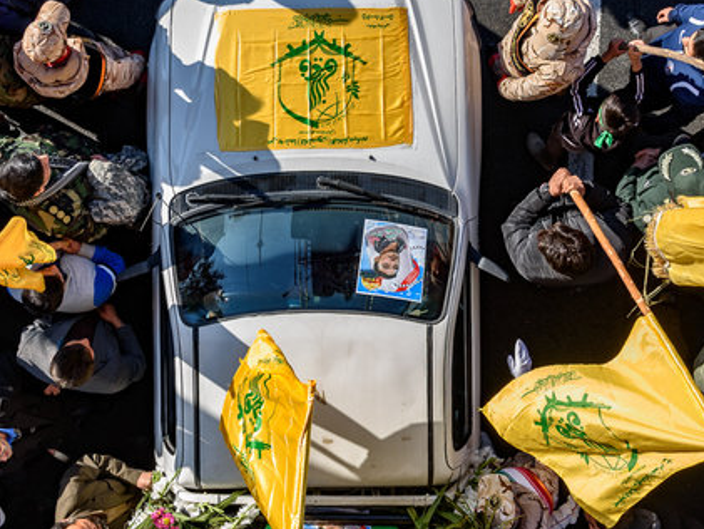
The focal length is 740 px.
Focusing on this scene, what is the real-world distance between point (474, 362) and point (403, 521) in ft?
3.19

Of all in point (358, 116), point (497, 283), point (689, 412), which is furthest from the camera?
point (497, 283)

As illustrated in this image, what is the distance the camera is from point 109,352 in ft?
13.9

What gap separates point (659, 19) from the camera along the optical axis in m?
5.04

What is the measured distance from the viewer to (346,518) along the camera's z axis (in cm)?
394

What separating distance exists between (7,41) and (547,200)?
323 cm

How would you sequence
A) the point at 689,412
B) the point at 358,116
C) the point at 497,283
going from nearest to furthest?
the point at 689,412
the point at 358,116
the point at 497,283

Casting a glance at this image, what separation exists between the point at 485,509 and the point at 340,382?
107 centimetres

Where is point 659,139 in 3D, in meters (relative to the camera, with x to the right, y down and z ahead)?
(2.09, -0.85, 5.17)

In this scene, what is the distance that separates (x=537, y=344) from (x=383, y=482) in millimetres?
1835

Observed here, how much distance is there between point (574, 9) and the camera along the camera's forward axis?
3803 mm

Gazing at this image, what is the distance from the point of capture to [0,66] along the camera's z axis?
13.4 feet

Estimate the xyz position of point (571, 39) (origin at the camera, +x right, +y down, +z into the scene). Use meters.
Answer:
(1.13, -1.16, 3.91)

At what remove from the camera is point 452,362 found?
4089mm

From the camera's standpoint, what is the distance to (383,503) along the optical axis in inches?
157

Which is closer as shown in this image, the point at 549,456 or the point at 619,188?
the point at 549,456

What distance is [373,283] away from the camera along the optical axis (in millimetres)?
3979

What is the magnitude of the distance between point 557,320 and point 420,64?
2.13 meters

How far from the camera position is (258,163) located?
4.05 m

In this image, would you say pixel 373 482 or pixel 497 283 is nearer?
pixel 373 482

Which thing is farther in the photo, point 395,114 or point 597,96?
point 597,96

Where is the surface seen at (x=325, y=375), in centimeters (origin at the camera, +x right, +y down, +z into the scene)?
(-14, 59, 392)

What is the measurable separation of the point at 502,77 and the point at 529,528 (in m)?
2.73
